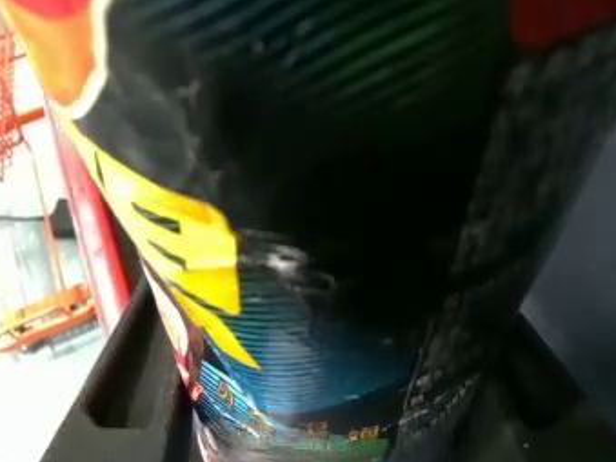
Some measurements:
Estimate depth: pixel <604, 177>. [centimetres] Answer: 24.3 cm.
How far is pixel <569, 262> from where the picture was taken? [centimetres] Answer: 22.1 cm.
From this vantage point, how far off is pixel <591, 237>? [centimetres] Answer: 22.7 cm.
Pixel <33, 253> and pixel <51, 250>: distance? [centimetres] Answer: 5.1 cm.
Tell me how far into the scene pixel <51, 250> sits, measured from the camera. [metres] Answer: 1.301 m.
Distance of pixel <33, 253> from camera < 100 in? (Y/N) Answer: Y.
